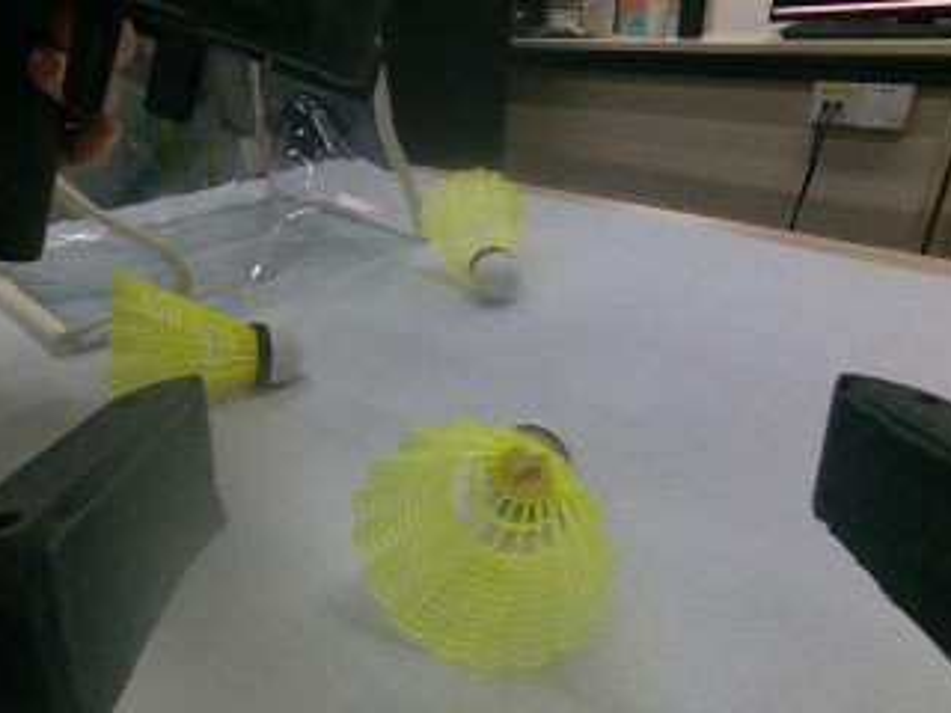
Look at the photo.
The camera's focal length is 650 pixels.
The width across the yellow plastic shuttlecock at (x=485, y=554) works out to 6.4 cm.
